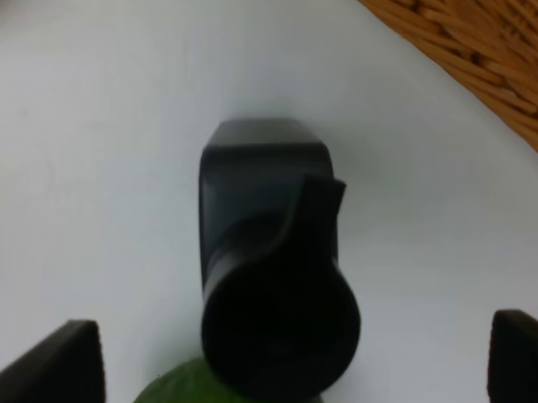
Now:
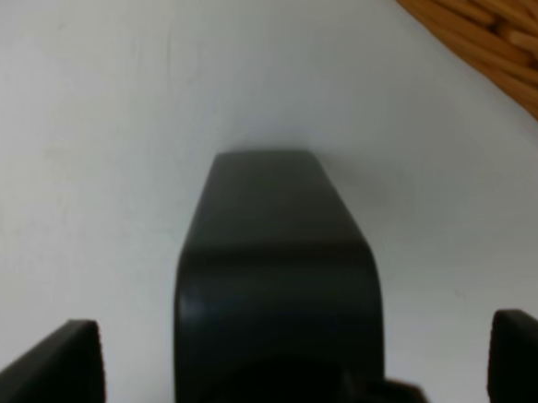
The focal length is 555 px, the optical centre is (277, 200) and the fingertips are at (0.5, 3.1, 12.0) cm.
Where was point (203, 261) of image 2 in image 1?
[217, 156]
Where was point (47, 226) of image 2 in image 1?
[84, 181]
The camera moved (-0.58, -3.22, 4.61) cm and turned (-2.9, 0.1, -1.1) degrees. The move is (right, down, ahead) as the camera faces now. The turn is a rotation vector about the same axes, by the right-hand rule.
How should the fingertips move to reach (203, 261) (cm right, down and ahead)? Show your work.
Match in image 1: (217, 156)
Lens distortion: small
Without the rotation = (217, 156) rotated by (2.9, -0.1, 1.1) degrees = (217, 126)
Shift in y = 126 - 261 = -135 px
Pixels from centre = 126 - 200 = -74 px
Depth = (focal length * move down - pixels from centre * move ahead) / shift = (555 * (-3.22) - (-74) * 4.61) / (-135) = (-1787.1 - (-341.14)) / (-135) = -1445.96 / (-135) = 10.7 cm
Right of the camera = (x - centre x) * depth / focal length = (203 - 277) * 10.7 / 555 = -1.4 cm
Down from the camera = (y - centre y) * depth / focal length = (261 - 200) * 10.7 / 555 = 1.2 cm
From the fingertips = (right, down, depth) - fingertips = (-1.4, 1.2, 10.7) - (0.5, 3.1, 12.0) = (-1.9, -1.9, -1.3) cm
Between the fingers? no
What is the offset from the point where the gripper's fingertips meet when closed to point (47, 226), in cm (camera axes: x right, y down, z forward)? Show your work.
Match in image 1: (84, 181)
Lens distortion: small
Without the rotation = (84, 181) rotated by (2.9, -0.1, 1.1) degrees = (83, 149)
Shift in y = 149 - 226 = -77 px
Pixels from centre = 149 - 200 = -51 px
Depth = (focal length * move down - pixels from centre * move ahead) / shift = (555 * (-3.22) - (-51) * 4.61) / (-77) = (-1787.1 - (-235.11)) / (-77) = -1551.99 / (-77) = 20.2 cm
Right of the camera = (x - centre x) * depth / focal length = (47 - 277) * 20.2 / 555 = -8.4 cm
Down from the camera = (y - centre y) * depth / focal length = (226 - 200) * 20.2 / 555 = 0.9 cm
From the fingertips = (right, down, depth) - fingertips = (-8.4, 0.9, 20.2) - (0.5, 3.1, 12.0) = (-8.9, -2.2, 8.2) cm
Between the fingers? no
